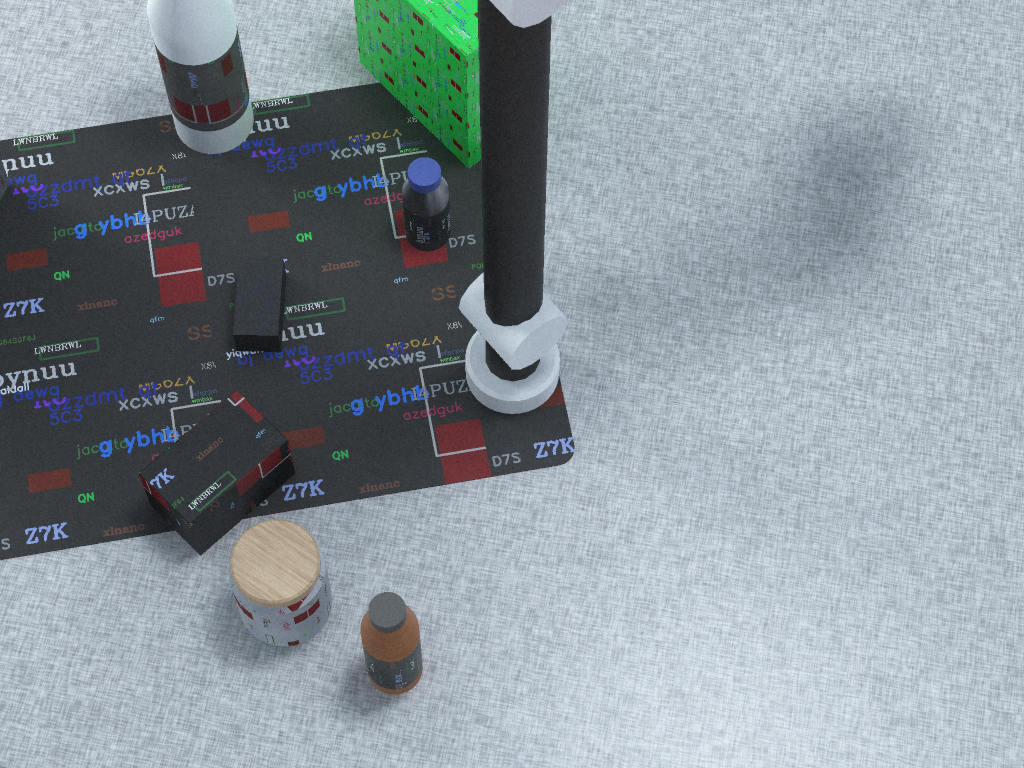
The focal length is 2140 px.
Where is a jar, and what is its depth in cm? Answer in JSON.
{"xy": [280, 582], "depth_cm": 175.2}
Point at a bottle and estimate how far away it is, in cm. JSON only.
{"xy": [391, 644], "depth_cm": 172.0}
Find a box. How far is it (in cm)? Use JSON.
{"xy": [427, 64], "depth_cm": 196.1}
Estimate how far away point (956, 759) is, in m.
1.801
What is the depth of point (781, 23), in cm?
212.5
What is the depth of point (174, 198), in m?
2.031
